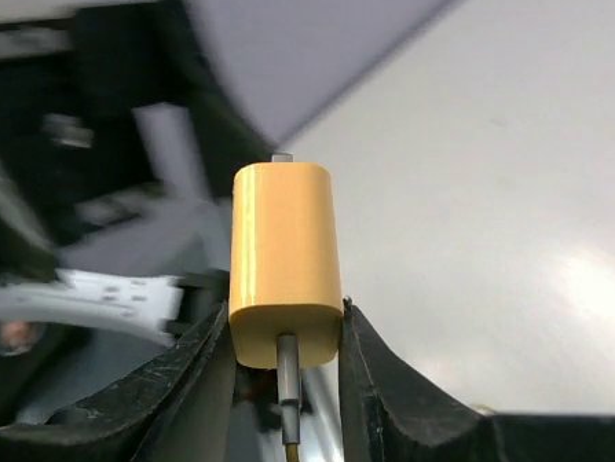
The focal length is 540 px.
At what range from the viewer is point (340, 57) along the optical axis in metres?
0.75

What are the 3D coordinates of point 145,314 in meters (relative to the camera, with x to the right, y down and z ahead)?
(-0.159, 0.082, 0.528)

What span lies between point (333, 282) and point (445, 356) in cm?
41.7

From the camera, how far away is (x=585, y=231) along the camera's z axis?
0.49 metres

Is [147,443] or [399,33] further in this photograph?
[399,33]

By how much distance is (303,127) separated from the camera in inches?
31.73

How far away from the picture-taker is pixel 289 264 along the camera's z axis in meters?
0.13

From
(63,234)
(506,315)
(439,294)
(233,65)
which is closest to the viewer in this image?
(63,234)

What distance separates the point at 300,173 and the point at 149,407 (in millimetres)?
81

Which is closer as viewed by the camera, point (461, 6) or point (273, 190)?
point (273, 190)

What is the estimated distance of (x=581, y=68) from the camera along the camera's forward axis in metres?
0.57

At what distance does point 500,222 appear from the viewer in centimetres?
54.6

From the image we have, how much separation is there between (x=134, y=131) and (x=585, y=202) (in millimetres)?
418

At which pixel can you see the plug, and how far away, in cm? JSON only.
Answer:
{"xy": [284, 261], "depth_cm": 13.0}

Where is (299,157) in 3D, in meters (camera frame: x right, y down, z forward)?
(-0.012, -0.106, 0.784)

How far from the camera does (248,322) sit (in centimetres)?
12.7

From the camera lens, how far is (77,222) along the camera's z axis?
240 millimetres
